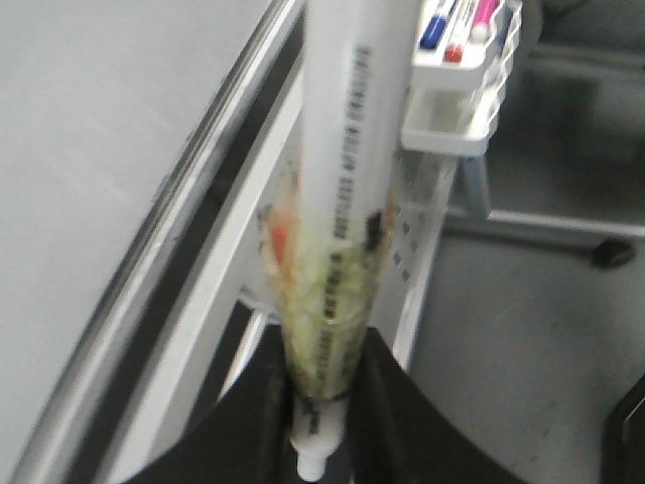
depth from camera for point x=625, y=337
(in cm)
89.4 cm.
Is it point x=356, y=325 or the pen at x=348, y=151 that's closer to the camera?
The pen at x=348, y=151 is nearer.
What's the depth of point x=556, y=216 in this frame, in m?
That's 1.012 m.
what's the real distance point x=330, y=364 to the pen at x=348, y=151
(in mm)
I'd say 44 mm.
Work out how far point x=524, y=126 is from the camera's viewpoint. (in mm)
Depth: 1144 mm.
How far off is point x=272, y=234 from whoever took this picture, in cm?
Close to 8.9 cm.
